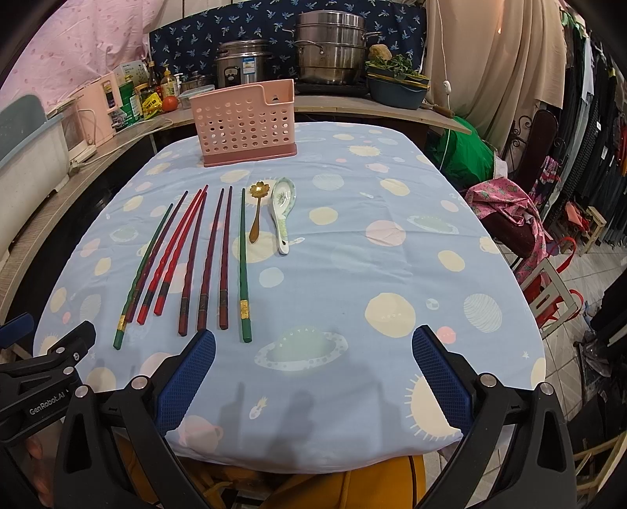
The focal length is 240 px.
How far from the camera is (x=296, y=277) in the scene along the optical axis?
0.241 meters

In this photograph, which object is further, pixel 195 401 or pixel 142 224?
pixel 142 224

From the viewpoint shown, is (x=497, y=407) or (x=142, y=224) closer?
(x=497, y=407)

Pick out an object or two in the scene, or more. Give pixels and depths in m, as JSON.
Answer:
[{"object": "chopsticks", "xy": [192, 259], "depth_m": 0.255}]

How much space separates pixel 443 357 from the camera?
0.083 meters

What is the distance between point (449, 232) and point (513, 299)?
0.407 ft

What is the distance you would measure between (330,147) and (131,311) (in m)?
0.445

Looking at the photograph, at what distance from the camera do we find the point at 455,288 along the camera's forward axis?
0.228 m

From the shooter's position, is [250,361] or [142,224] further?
[142,224]

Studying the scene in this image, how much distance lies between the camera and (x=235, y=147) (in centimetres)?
40.0

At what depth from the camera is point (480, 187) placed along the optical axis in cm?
80.2

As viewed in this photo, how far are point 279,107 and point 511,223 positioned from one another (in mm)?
979

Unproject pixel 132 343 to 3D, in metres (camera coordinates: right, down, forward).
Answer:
(-0.184, 0.081, 0.184)

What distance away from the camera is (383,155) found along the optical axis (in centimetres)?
43.6

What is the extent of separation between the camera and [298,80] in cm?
78.4

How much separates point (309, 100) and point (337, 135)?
0.311m

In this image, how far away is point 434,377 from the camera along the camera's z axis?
87 mm

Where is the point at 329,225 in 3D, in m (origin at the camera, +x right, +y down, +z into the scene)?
(0.017, -0.045, 0.290)
